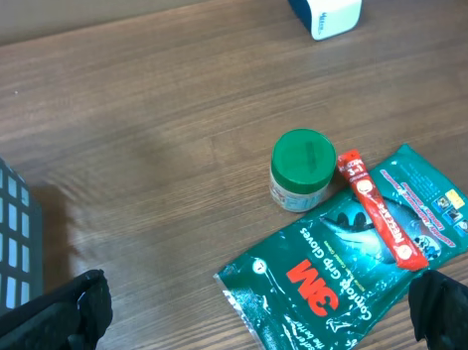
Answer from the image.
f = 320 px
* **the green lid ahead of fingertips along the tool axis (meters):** 0.226
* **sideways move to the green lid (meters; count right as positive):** 0.038
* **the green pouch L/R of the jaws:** right
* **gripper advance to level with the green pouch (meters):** 0.180
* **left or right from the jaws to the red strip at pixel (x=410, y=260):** right
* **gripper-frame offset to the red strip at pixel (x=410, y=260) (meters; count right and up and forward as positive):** (0.156, -0.162, 0.196)
